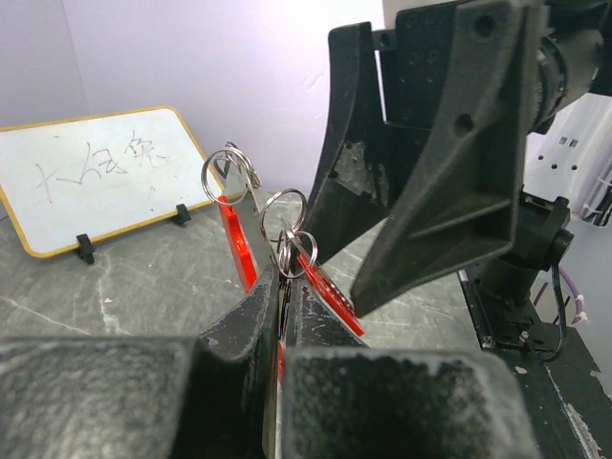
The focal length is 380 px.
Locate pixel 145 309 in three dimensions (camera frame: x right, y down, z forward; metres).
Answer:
(-0.192, 0.093, 0.449)

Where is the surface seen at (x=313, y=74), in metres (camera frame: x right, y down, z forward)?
(0.014, -0.283, 0.669)

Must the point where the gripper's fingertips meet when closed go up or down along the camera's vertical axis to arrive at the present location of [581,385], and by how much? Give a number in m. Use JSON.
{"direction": "down", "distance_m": 0.143}

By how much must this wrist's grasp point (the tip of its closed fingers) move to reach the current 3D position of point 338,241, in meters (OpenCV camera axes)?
(0.016, -0.014, 0.046)

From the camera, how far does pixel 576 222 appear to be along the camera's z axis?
0.695 metres

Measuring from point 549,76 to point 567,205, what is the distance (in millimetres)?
281

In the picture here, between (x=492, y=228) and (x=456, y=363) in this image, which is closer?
(x=456, y=363)

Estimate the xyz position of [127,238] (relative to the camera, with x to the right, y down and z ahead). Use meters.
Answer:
(-0.271, 0.010, 0.568)

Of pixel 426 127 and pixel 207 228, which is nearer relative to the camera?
pixel 426 127

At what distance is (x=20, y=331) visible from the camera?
41.0 centimetres

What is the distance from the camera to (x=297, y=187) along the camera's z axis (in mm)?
790

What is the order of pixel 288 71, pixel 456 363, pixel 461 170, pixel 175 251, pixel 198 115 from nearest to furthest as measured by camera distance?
pixel 456 363
pixel 461 170
pixel 175 251
pixel 288 71
pixel 198 115

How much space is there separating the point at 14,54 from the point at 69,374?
768mm

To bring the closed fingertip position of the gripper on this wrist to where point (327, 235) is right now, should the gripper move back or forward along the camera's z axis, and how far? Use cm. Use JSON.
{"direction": "forward", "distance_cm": 4.0}

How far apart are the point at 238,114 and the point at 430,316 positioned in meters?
0.508

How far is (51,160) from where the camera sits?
1.775 feet

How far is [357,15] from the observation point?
24.10 inches

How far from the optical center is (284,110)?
709 mm

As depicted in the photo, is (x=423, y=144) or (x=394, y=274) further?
(x=423, y=144)

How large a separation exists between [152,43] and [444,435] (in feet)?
2.604

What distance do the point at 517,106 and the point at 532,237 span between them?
32.8 centimetres

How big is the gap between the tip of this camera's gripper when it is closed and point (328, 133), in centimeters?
7.9

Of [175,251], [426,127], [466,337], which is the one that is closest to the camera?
[426,127]

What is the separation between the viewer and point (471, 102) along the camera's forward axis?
0.132m

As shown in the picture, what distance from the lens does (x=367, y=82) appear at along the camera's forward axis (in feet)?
0.591

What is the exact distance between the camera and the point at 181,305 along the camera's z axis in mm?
459

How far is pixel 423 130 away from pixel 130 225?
0.486 m
